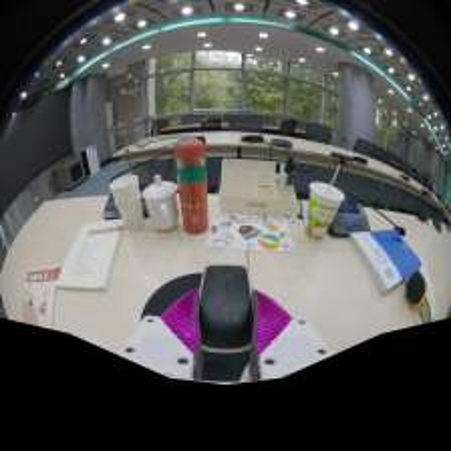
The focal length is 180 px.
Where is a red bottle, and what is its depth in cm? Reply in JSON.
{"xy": [190, 154], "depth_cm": 32.8}
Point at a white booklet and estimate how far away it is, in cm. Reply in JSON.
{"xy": [87, 262], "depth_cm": 32.6}
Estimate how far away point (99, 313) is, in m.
0.241
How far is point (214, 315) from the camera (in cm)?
12.0
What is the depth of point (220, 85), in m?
3.577
